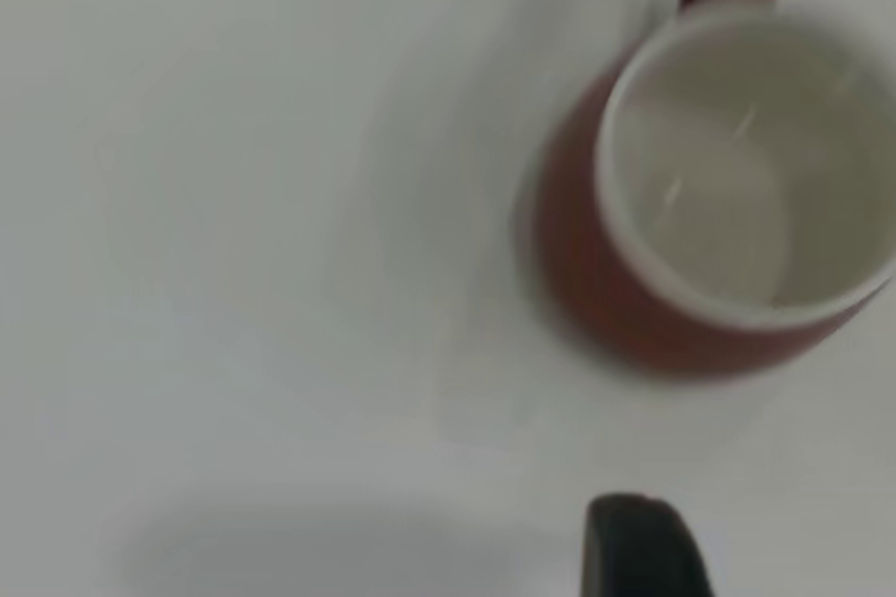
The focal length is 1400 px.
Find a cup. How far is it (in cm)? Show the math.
Pixel: (730, 200)
Edge pixels: (621, 354), (846, 26)
Size in pixels = sqrt((846 - 621)**2 + (354 - 26)**2) = 398 px
Physical size ~ 10.9 cm
Depth = focal length * physical size / size in pixels = 1400 * 10.9 / 398 = 38.3 cm
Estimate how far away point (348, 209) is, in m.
0.455
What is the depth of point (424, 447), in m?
0.440
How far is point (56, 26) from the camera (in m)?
0.469
